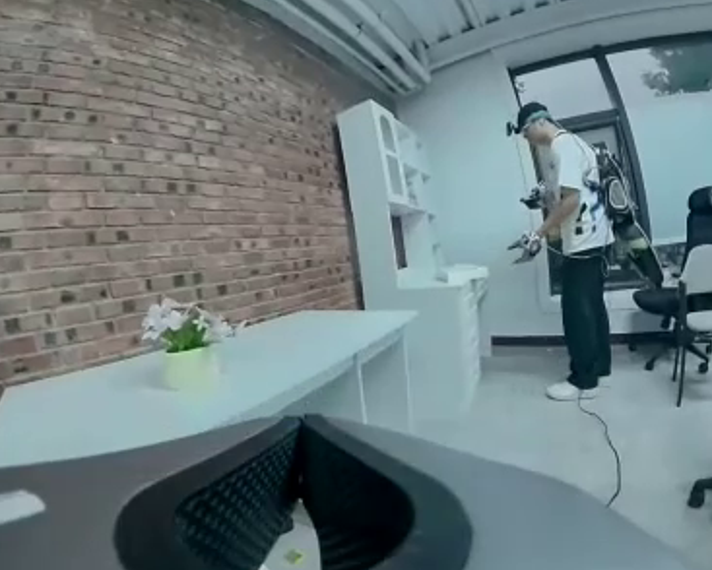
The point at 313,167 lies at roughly 158.2 centimeters from the camera.
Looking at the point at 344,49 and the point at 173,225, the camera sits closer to the point at 173,225.
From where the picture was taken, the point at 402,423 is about 111.6 centimeters away.
